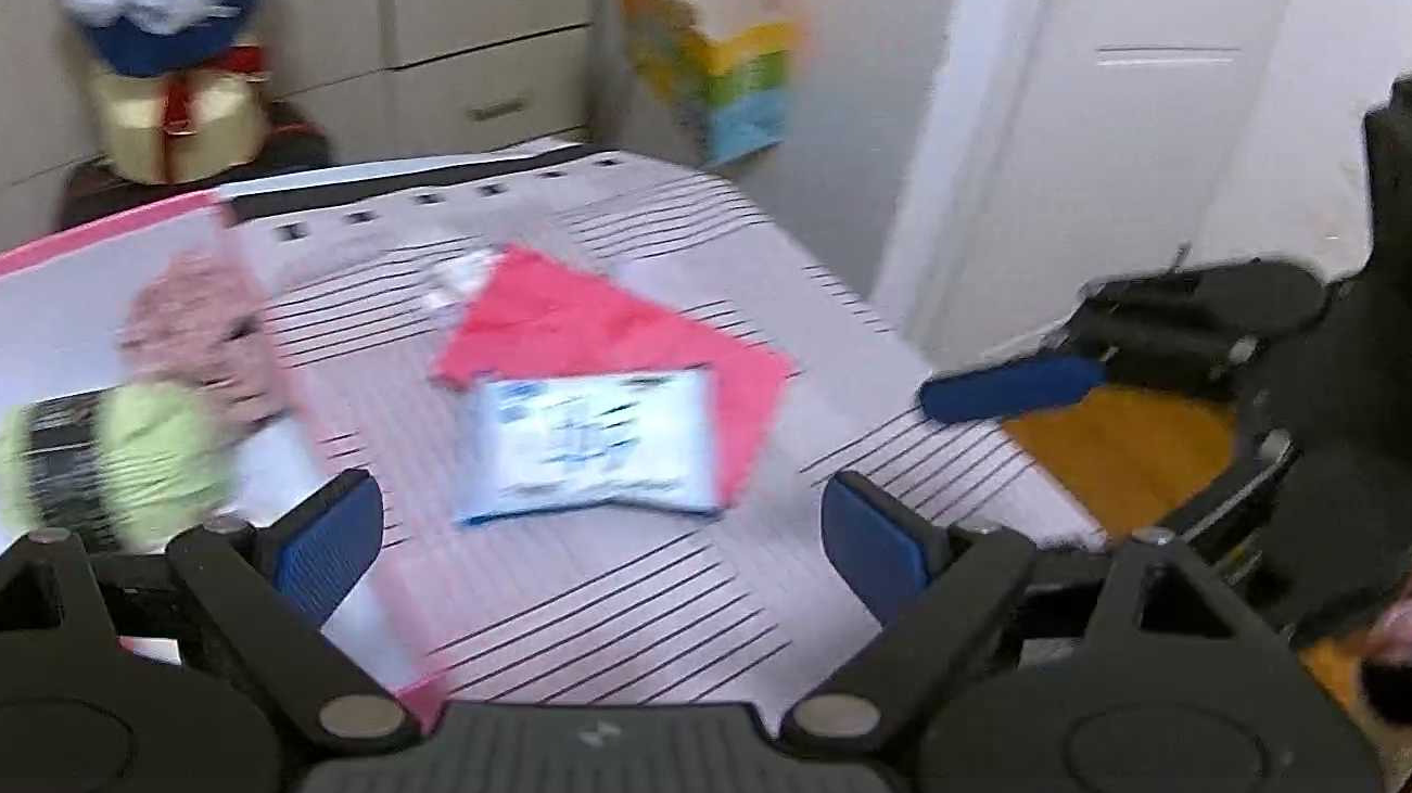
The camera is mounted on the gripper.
If the picture were mirrored vertically, on which side of the red envelope seen at (539,316) would the yarn ball seen at (165,463) show up, right or left?
A: left B: right
A
After a horizontal flip of the picture, which one should I tell a viewer is the rightmost, the red envelope seen at (539,316) or the yarn ball seen at (165,463)?
A: the yarn ball B: the red envelope
A
Rebuilding this photo as paper cutout layers, should the red envelope seen at (539,316) be placed behind the yarn ball seen at (165,463)?
A: no B: yes
B
